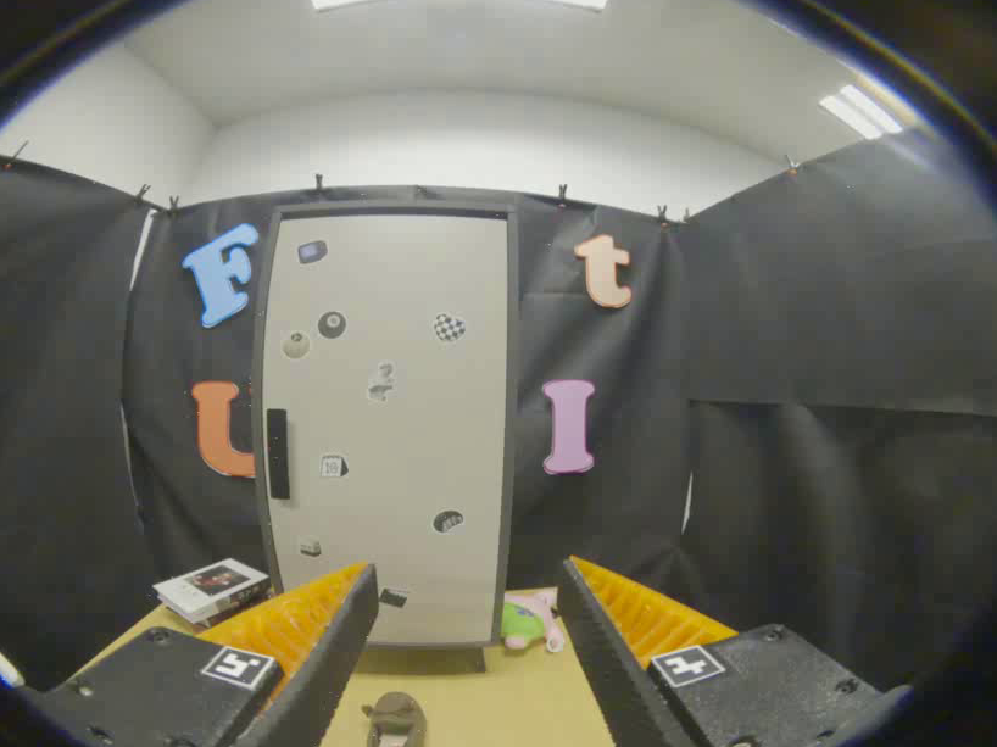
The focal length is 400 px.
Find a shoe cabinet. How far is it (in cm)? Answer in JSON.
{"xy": [388, 421], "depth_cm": 56.3}
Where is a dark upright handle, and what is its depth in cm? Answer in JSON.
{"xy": [277, 453], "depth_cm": 54.8}
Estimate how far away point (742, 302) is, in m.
0.886
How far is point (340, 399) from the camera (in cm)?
55.6
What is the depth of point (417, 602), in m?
0.588
